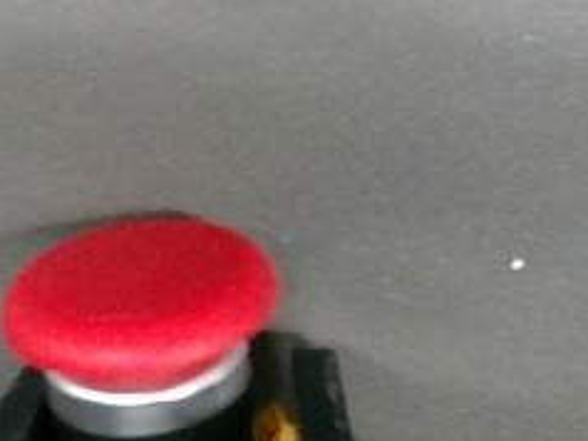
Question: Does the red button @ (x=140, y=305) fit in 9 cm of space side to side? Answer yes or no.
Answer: Yes

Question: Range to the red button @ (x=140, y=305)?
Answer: 5.2 in from the camera.

